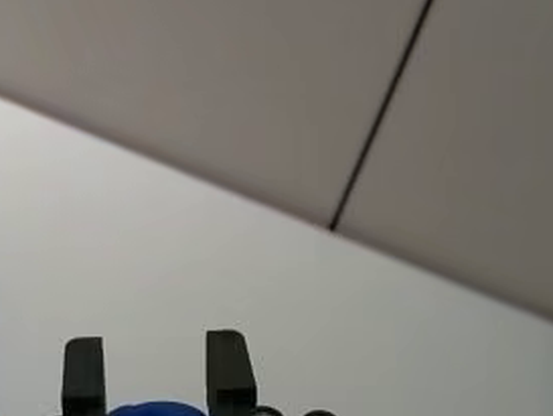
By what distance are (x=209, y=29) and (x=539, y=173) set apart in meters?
0.211

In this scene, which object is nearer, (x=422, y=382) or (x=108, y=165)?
(x=422, y=382)

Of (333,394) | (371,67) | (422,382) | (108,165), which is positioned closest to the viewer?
(333,394)

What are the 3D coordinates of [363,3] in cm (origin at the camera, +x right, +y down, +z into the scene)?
(4.9, -11.7, 46.5)

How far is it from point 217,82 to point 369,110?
0.096 metres

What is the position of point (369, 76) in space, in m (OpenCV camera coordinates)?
(0.054, -0.078, 0.486)

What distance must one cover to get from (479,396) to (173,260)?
7.07 inches

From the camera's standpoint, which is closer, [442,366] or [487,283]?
[442,366]

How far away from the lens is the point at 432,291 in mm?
519

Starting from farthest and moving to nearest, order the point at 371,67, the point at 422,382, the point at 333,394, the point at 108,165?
the point at 108,165 > the point at 371,67 > the point at 422,382 > the point at 333,394

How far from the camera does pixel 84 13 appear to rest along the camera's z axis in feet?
1.664

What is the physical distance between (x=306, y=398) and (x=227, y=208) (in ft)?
0.496

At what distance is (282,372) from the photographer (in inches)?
16.65

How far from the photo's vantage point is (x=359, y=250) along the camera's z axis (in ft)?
1.739

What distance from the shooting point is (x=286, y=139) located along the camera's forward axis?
520 mm

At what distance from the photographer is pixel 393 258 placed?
53.6 centimetres

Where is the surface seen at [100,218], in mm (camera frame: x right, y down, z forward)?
(-106, 6, 474)

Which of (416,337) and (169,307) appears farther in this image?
(416,337)

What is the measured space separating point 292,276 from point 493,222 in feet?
0.421

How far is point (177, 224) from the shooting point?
1.614 ft

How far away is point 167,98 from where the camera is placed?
1.722 feet

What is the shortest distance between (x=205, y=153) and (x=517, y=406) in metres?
0.238

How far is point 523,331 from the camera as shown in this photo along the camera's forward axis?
1.691 feet
